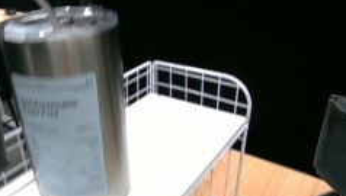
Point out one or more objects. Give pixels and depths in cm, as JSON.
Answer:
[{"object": "tumbler", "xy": [73, 114], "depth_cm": 21.6}]

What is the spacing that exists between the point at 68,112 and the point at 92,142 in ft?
0.10

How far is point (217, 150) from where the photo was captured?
0.36m

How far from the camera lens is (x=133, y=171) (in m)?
0.32

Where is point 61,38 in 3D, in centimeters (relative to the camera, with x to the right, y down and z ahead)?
(-7.0, -3.8, 19.4)

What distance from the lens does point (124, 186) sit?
277mm

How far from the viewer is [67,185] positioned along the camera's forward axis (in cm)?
24.0

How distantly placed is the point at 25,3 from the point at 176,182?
2.17 meters

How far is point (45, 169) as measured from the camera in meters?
0.24

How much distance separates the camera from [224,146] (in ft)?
1.21

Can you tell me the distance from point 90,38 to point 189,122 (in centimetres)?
23.2

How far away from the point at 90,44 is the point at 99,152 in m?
0.09

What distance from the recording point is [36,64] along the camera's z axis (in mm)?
198

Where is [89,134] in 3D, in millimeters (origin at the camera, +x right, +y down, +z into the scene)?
(-62, 27, 227)

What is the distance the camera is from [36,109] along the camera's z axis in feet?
0.70

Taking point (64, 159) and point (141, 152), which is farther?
point (141, 152)

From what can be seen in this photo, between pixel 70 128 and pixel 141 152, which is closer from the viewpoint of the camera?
pixel 70 128
